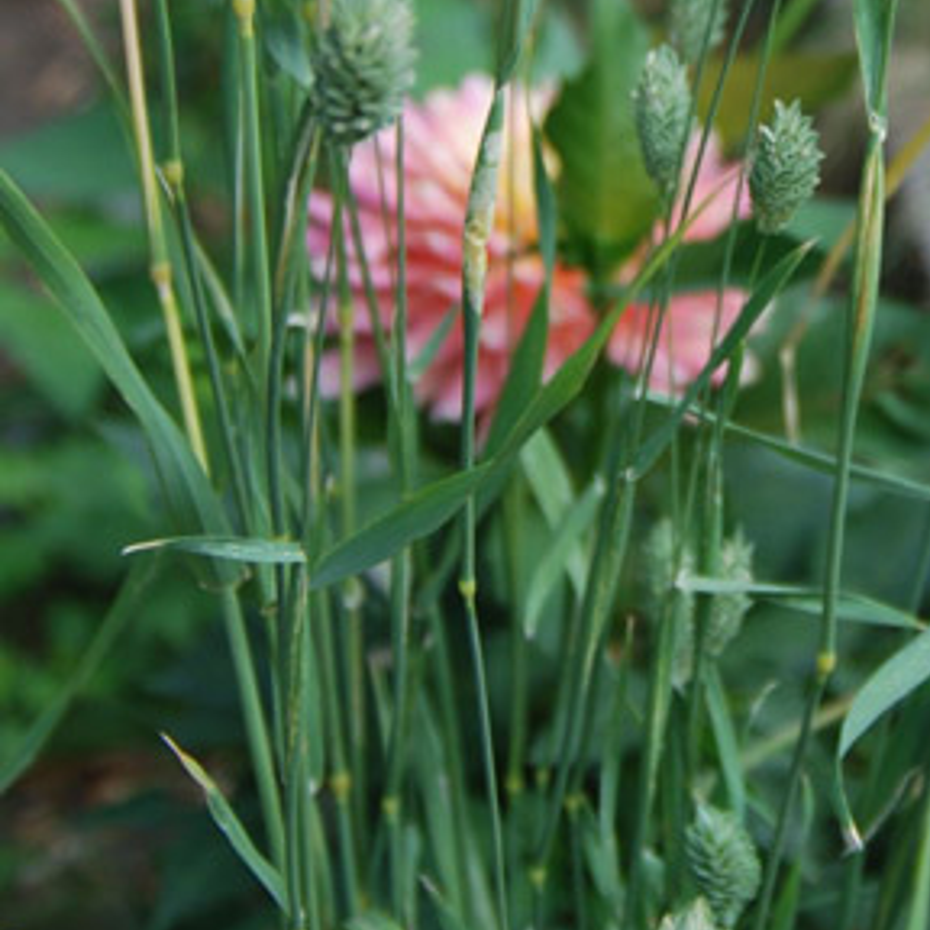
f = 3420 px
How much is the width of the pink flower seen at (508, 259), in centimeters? My estimate is 10.4 centimeters.
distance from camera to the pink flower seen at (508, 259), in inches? 29.5 inches from the camera.
